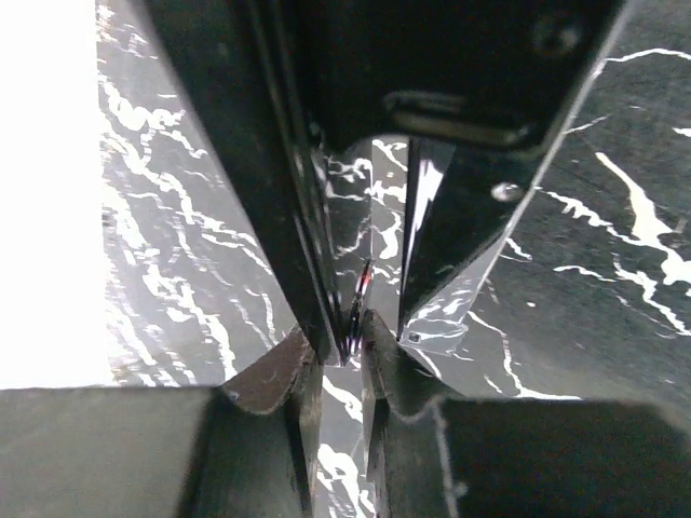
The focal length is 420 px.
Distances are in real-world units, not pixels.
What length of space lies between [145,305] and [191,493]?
1.561 ft

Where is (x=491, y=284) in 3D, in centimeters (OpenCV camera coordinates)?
(6.2, 0.9, 18.2)

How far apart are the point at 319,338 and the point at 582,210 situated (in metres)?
0.110

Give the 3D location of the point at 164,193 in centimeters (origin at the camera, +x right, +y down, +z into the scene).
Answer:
(-16.2, -6.2, 37.2)

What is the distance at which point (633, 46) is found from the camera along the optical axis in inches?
5.23

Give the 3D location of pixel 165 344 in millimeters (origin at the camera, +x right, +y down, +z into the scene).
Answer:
(-190, 86, 438)

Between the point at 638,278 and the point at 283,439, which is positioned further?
the point at 638,278

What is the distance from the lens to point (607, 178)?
14.5 centimetres

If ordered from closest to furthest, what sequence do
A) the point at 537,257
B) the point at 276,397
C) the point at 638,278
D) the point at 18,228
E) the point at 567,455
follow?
the point at 567,455, the point at 276,397, the point at 638,278, the point at 537,257, the point at 18,228

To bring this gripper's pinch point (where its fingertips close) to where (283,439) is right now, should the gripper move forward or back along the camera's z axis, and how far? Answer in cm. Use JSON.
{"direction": "back", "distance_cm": 10.1}

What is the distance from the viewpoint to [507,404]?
3.3 cm

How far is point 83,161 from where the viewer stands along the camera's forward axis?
0.465m

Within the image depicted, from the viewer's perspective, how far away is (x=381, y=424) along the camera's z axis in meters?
0.065

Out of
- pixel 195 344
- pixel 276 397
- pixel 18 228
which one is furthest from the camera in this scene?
pixel 18 228

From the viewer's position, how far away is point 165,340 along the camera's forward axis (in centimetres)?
43.6

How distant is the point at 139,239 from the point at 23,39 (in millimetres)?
204

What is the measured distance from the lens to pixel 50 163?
0.444 metres

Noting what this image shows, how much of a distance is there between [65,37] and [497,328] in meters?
0.472

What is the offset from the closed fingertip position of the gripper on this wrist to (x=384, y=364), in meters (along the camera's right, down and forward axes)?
(0.010, 0.003, -0.056)

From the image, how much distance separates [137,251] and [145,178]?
8.8 cm

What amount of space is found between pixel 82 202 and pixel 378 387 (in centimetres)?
52.1

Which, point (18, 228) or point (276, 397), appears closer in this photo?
point (276, 397)

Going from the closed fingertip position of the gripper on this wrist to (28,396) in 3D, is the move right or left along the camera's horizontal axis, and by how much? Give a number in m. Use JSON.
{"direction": "left", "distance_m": 0.024}

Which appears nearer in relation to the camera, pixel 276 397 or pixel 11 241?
pixel 276 397

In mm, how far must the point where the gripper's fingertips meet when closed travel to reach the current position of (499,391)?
90

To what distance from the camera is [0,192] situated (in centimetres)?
42.5

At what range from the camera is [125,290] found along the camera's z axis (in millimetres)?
487
